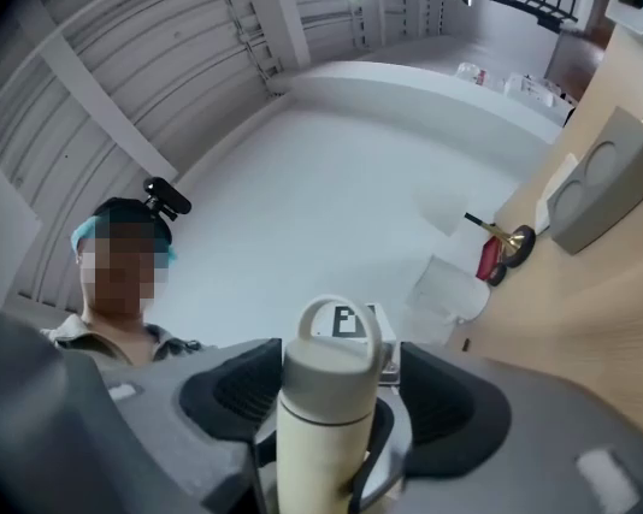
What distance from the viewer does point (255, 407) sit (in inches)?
2.53

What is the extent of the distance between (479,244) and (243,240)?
1099 millimetres

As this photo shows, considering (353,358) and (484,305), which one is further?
(484,305)

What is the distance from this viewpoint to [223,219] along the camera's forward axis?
97.1cm

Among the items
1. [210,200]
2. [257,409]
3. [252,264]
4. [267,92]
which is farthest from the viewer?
[267,92]

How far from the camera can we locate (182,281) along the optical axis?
88.5cm

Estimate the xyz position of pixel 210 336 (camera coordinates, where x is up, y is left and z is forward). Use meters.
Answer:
(-0.361, 0.513, 0.733)

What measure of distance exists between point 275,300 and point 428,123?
1361 mm

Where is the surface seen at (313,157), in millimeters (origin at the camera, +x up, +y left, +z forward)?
(596, 54, 1001)

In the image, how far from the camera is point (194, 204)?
1.104m

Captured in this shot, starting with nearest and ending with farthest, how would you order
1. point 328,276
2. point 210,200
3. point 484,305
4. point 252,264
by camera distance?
point 484,305
point 328,276
point 252,264
point 210,200

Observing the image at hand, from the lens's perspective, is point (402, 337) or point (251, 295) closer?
point (402, 337)

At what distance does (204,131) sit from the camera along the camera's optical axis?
4.090 feet

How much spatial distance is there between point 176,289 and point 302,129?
4.324ft

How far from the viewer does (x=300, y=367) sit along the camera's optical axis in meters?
0.087

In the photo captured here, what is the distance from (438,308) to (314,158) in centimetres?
99.2

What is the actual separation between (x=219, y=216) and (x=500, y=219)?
4.615 ft

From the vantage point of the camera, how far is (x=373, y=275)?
0.676 m

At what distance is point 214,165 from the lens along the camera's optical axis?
120.7 centimetres

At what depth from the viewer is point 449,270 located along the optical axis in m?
0.471

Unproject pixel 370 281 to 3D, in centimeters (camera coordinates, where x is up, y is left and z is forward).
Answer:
(-9.3, -18.6, 67.1)

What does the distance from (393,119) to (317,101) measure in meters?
0.686

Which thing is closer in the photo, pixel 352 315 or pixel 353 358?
pixel 353 358
